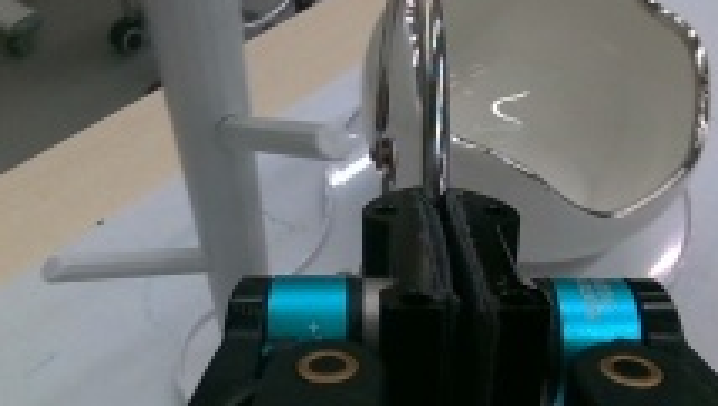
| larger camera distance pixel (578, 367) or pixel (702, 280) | pixel (702, 280) |
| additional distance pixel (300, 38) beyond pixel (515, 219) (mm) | 347 |
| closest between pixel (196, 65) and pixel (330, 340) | pixel (330, 340) |
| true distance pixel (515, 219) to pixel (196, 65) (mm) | 89 |
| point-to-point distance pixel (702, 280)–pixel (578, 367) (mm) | 281 |
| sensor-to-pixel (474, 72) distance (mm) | 324 |
